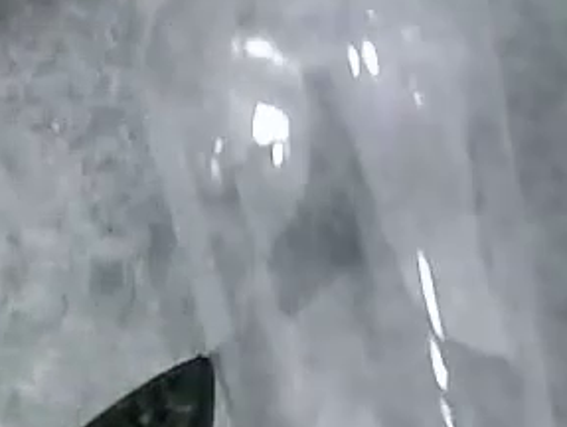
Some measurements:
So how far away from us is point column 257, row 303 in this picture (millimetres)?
128 millimetres
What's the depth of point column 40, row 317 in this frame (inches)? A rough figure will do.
5 inches
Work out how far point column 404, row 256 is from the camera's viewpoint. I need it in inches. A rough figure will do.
5 inches
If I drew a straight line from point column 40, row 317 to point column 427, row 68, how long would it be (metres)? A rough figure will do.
0.07 metres
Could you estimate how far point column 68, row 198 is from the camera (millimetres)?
133 millimetres
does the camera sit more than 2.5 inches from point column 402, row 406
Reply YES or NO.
YES
